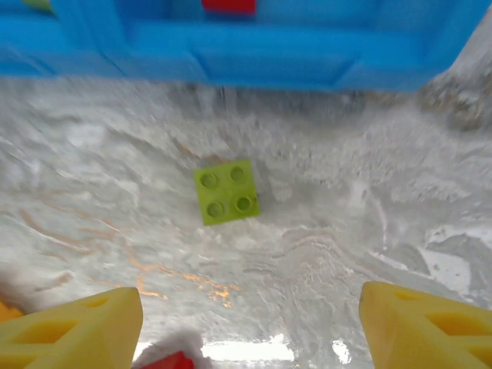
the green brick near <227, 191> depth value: 163 mm
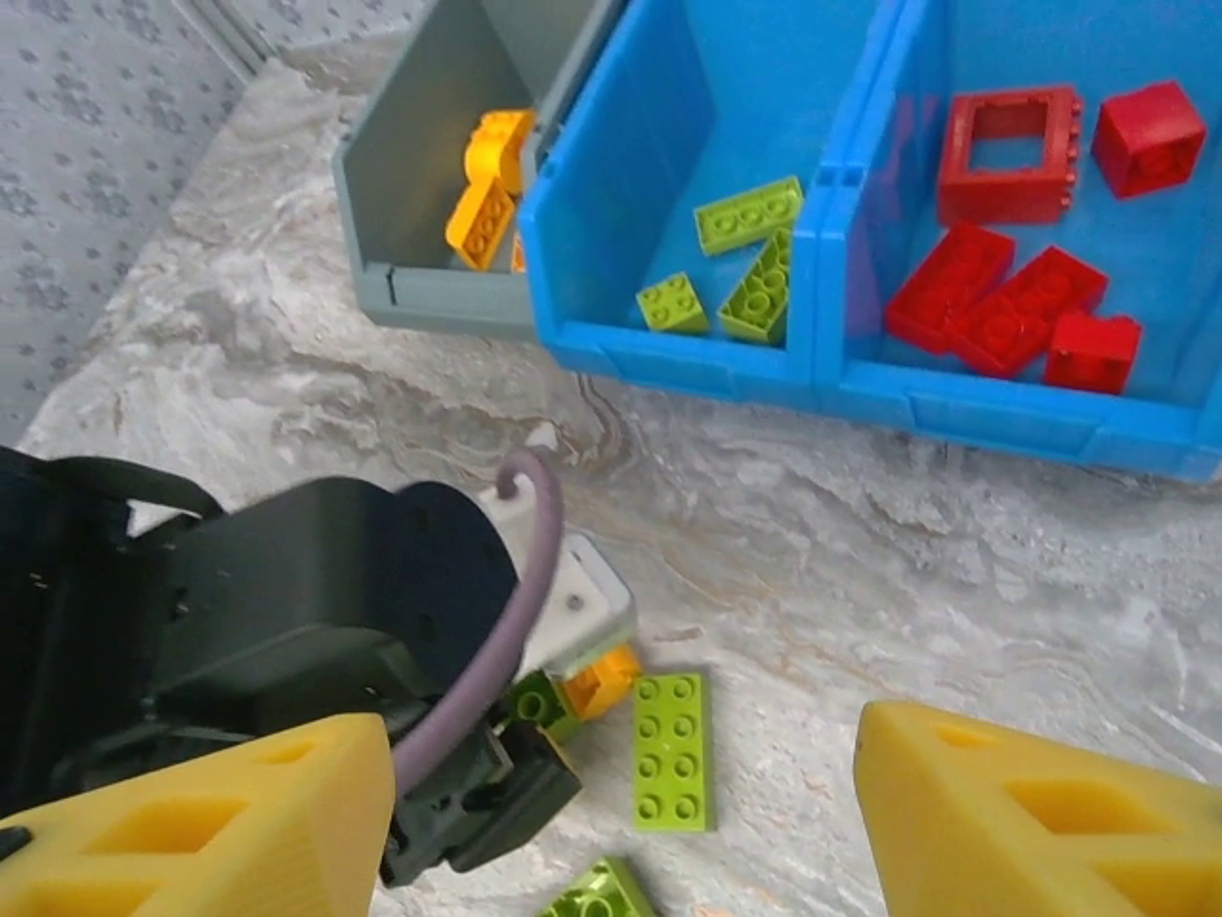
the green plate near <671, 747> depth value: 320 mm
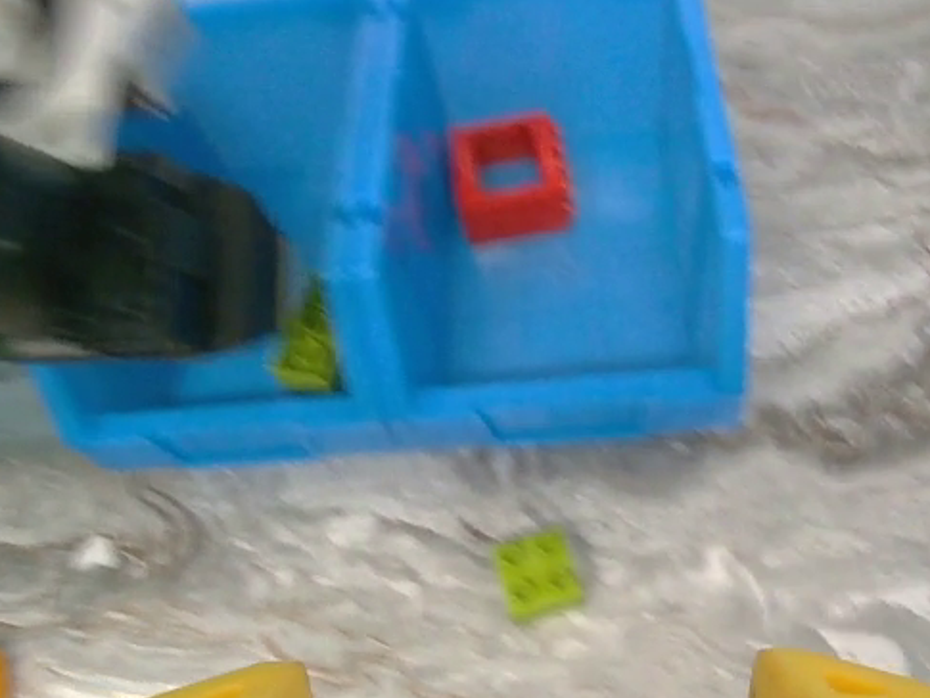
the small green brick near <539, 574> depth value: 317 mm
